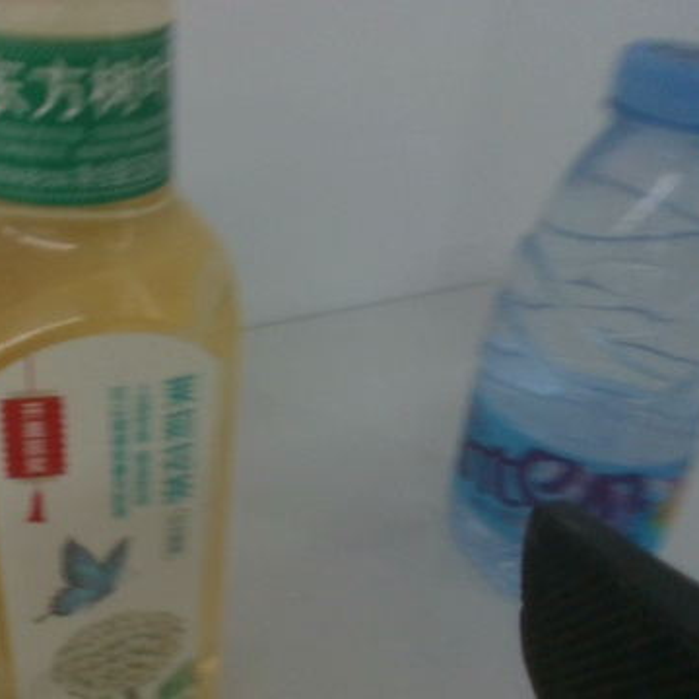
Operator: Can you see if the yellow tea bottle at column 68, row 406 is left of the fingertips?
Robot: Yes.
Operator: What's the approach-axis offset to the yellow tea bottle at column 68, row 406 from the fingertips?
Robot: 0.045 metres.
